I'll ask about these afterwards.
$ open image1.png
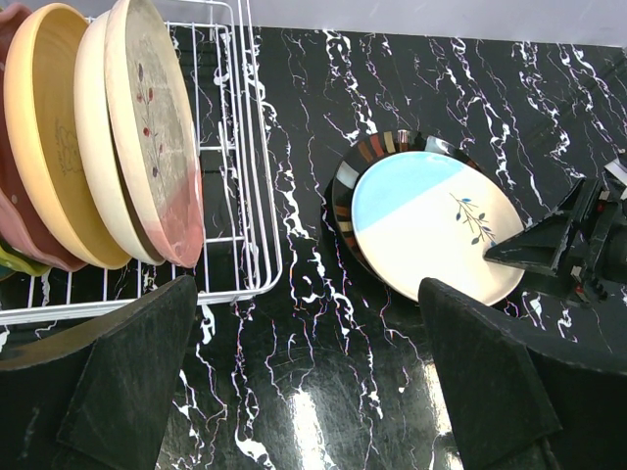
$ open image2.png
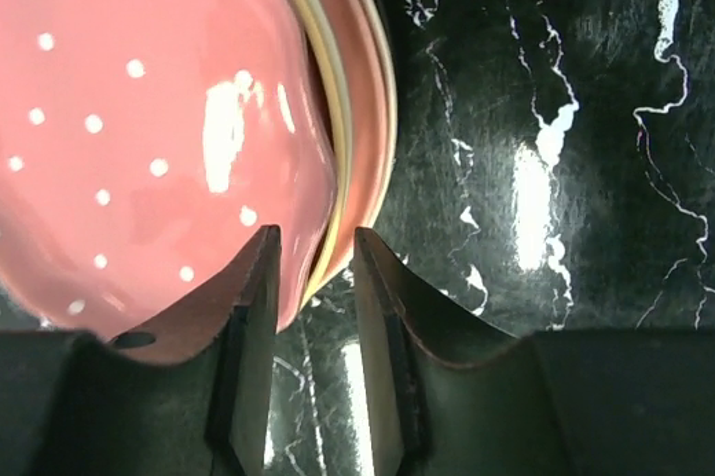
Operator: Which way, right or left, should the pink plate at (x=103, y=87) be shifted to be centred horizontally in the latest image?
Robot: right
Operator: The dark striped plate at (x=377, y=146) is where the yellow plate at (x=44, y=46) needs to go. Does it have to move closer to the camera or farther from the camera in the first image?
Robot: farther
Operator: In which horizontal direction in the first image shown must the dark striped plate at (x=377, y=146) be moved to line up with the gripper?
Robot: left
